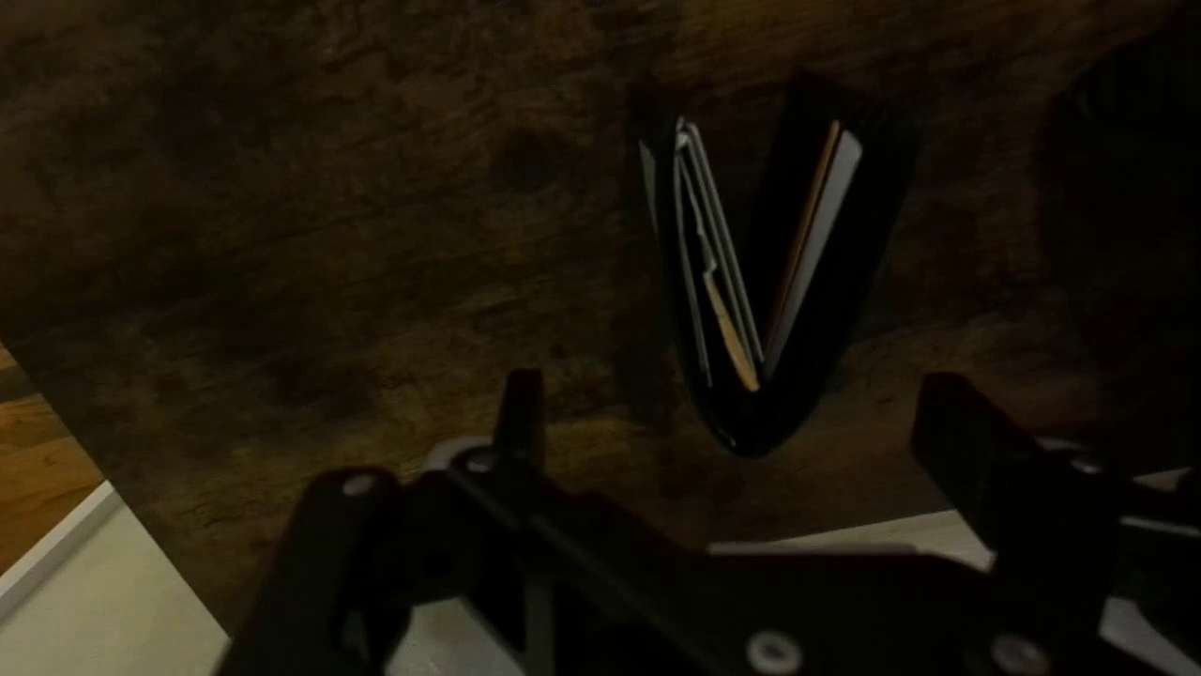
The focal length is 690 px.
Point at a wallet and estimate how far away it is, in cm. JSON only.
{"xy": [757, 423], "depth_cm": 22.6}
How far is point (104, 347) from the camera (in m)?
0.336
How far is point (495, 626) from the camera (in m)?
0.111
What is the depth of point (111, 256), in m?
0.313
